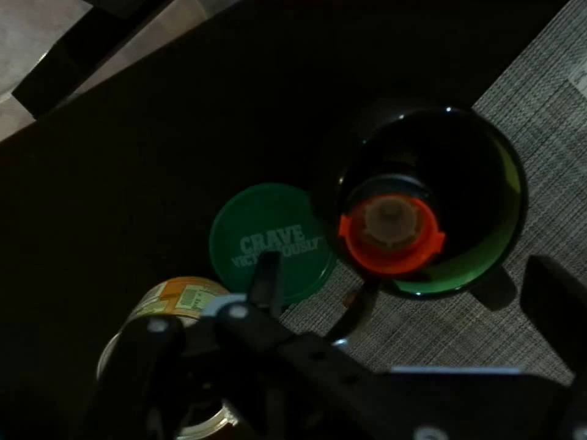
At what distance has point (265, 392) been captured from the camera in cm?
9.9

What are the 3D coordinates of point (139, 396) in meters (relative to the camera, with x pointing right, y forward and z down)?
(-0.029, 0.086, 0.033)

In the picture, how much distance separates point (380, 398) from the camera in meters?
0.076

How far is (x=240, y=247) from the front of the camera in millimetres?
322

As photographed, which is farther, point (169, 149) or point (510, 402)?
point (169, 149)

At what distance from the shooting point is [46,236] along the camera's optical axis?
0.318 meters

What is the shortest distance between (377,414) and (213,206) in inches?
10.09

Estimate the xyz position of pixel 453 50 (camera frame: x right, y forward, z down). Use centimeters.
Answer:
(10.6, 29.2, -11.2)

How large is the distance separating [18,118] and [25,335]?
0.858 meters

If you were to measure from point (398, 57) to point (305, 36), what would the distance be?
0.205 feet

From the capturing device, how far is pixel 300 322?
347 millimetres

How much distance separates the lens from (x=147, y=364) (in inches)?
3.74

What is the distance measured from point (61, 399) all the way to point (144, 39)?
844mm

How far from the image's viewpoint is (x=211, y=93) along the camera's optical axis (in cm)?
29.4

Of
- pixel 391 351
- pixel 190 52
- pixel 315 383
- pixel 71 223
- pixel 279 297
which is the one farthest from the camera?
pixel 391 351

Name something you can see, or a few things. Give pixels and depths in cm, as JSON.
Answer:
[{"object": "red-lidded jar", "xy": [390, 228], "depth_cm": 19.4}, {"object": "green lid", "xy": [274, 241], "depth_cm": 32.1}]

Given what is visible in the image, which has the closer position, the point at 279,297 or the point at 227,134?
the point at 279,297

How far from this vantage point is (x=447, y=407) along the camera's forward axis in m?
0.083
